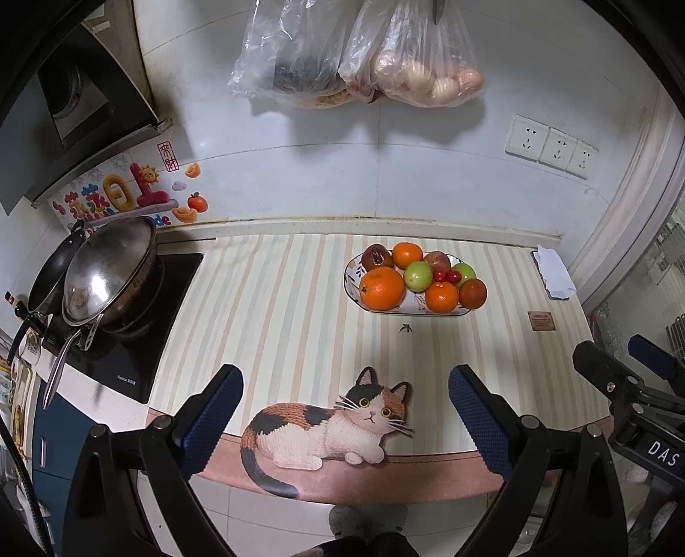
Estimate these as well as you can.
Input: Sorting the image centre and the white cloth located at 557,281 by x descending, which comes first, the object or the centre?
Output: The object.
Input: In a left-right mirrored copy of this photo, which side shows the white cloth located at 557,281, left or right?
Output: Left.
